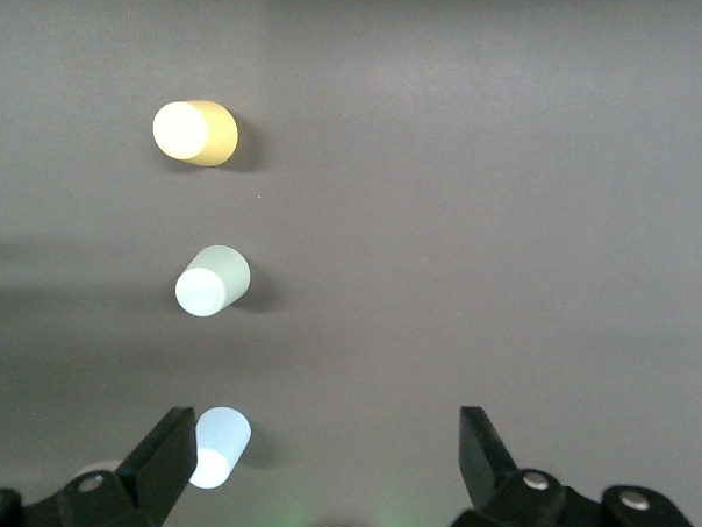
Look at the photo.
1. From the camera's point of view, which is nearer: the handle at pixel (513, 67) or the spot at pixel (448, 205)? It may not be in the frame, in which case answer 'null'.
null
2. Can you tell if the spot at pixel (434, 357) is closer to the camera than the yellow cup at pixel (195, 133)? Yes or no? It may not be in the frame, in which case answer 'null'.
no
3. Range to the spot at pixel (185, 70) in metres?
0.515
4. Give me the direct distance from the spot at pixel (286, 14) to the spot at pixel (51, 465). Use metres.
0.690
